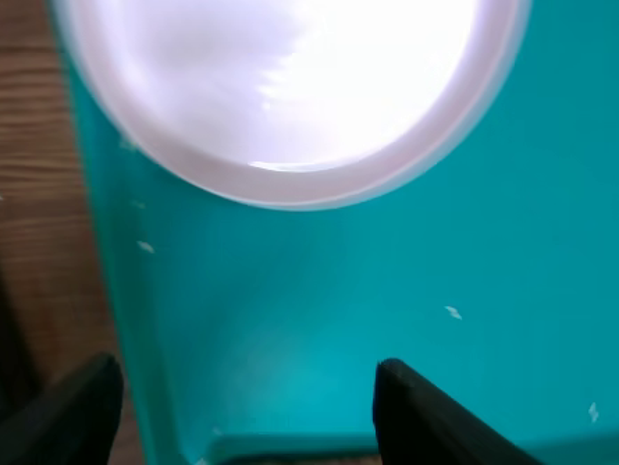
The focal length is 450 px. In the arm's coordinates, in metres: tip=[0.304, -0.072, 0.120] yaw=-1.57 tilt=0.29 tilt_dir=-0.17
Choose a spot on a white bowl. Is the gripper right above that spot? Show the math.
White bowl: at (295, 77)
Where the gripper would land: (234, 240)
Error right in the image ≈ 0.027 m
Error up in the image ≈ 0.076 m
Image right, in the arm's axes = (cos(yaw), sin(yaw)) = (cos(-1.57), sin(-1.57)) = (0.001, -1.000)
Image up, in the arm's axes = (-sin(yaw), cos(yaw)) = (1.000, 0.001)
Move = error right × image right + error up × image up = 0.027 × (0.001, -1.000) + 0.076 × (1.000, 0.001) = (0.076, -0.027) m
Goal = tip + move = (0.304, -0.072) + (0.076, -0.027) = (0.380, -0.099) m
Distance to move = √(0.076² + (-0.027)²) = 0.081 m
Lined up (within 0.02 m)? 0.081 ≥ 0.02, so no
